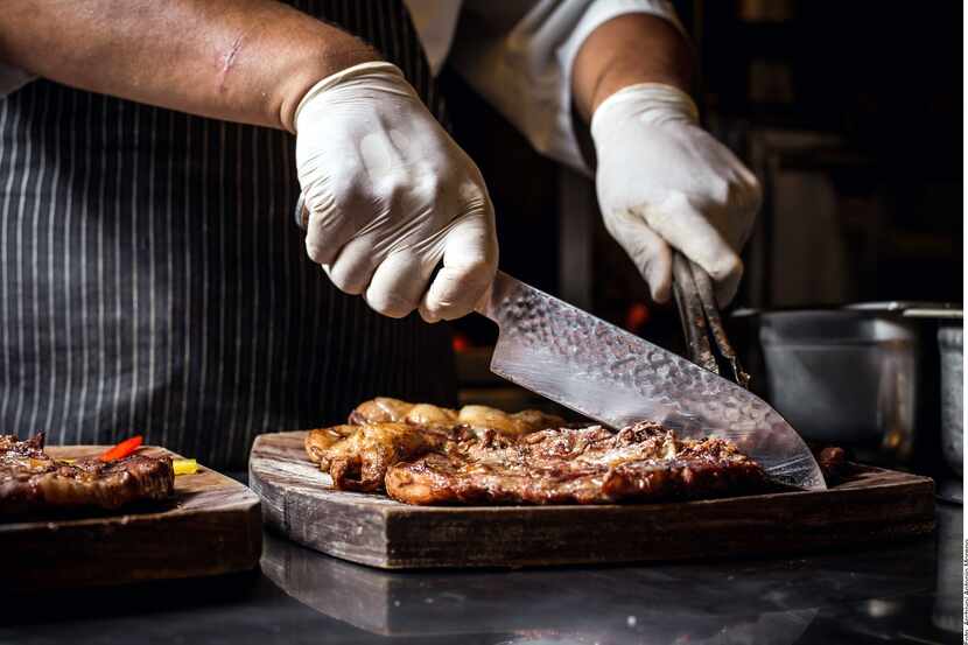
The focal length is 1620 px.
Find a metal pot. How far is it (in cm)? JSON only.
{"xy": [855, 377], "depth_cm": 98.1}
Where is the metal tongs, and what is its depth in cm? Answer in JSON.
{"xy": [702, 319], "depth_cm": 95.9}
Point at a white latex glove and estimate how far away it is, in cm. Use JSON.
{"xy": [391, 197], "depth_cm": 90.1}
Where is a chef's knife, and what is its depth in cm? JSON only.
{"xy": [631, 377], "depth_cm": 88.1}
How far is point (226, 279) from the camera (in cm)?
113.3
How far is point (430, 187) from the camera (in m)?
0.904
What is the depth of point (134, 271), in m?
1.117
